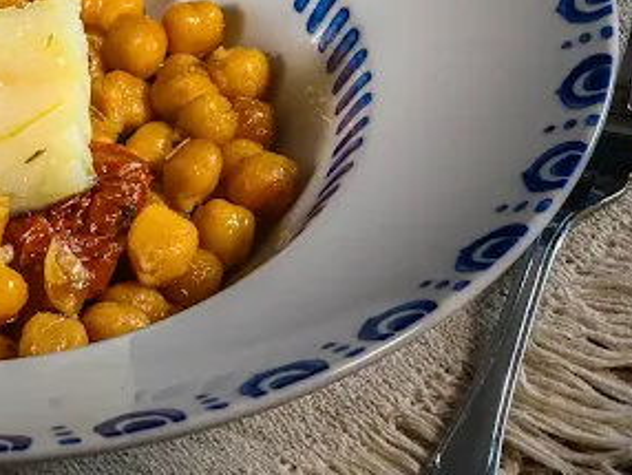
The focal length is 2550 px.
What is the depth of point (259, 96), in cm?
50.4
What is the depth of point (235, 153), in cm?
48.6
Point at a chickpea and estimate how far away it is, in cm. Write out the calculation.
Pixel: (160, 246)
Edge pixels: (151, 286), (166, 208)
Size in the image = sqrt((166 - 151)^2 + (286 - 208)^2) = 79 px
True size: about 1.4 cm
Depth = focal length * true size / size in the image = 2550 * 1.4 / 79 = 45.2 cm
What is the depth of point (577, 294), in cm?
47.5
